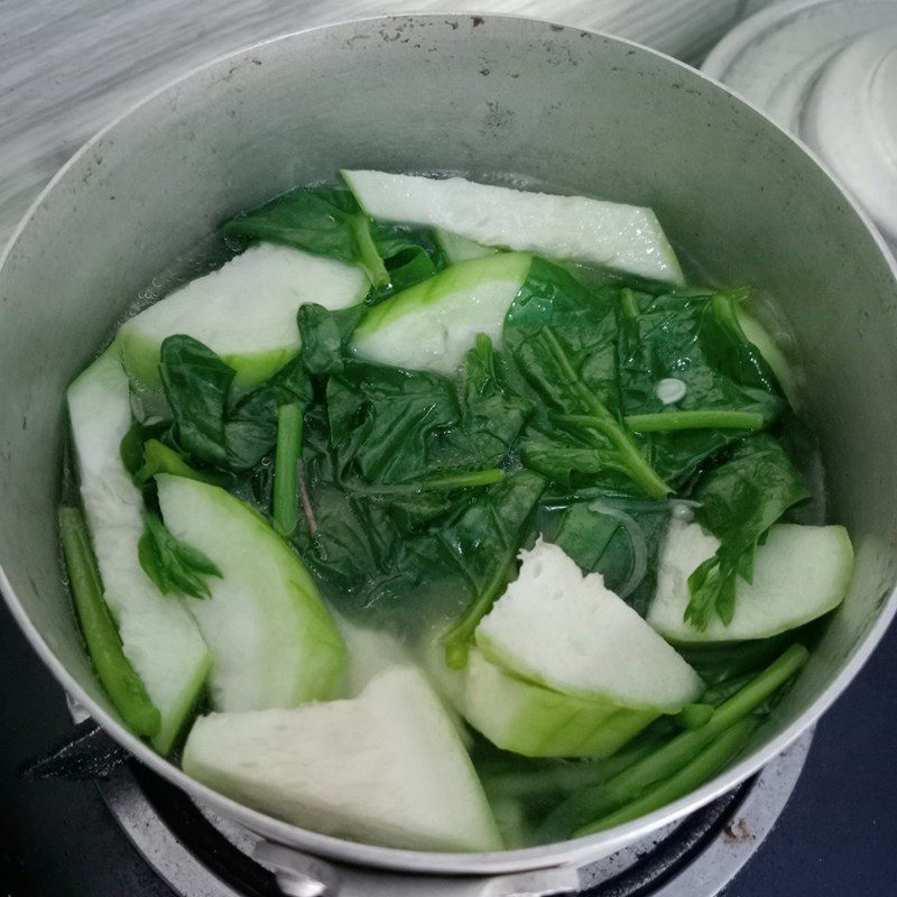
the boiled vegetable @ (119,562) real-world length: 3.2 inches
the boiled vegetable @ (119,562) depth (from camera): 11.9 inches
